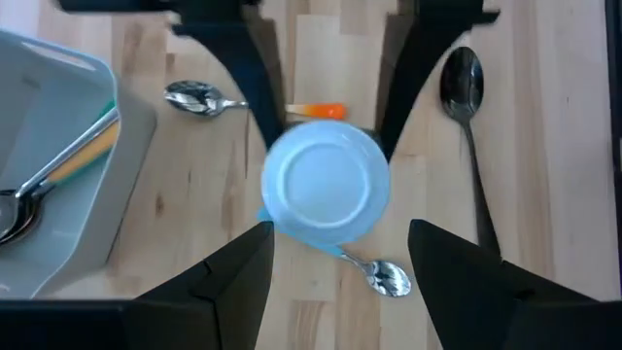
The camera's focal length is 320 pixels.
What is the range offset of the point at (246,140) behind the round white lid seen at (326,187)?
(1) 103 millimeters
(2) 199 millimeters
2
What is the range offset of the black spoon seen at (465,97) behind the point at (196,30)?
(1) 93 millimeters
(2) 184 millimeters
2
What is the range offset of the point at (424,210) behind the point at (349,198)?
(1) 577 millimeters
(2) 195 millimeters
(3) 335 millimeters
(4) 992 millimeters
2
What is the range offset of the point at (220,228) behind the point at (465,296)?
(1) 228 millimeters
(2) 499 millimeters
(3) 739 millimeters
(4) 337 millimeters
1
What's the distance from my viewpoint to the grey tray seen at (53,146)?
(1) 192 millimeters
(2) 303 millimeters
2
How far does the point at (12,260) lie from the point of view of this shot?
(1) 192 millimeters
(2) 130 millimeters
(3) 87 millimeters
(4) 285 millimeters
4
